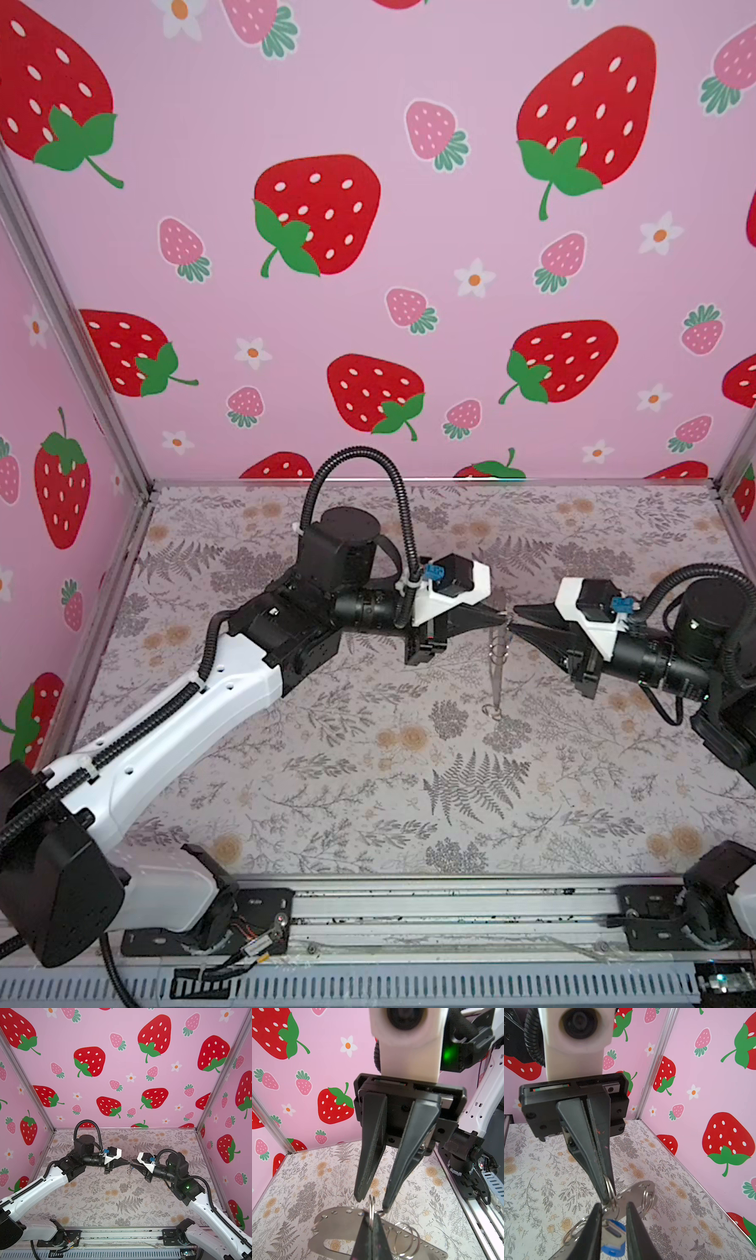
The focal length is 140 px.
### Say whether point [557, 1073] sits closer to the lens than point [730, 1059] does.
Yes

### How far off is point [727, 1016] from whoever took this picture, in millimeters? No need to be exact.
545 mm

### Where along the depth axis is point [543, 1085], counting from the camera, in millimeters? No need to be exact.
115 mm

### So how far away from us is point [644, 1023] in this picture, in millimeters? No need to be exact.
685 mm

### how far away is point [557, 1073] from point [671, 1136]
(Unit: millimeters) No need to be exact.
729 mm

### distance from camera to point [671, 1136], in millimeters? No need to be exact.
792 mm

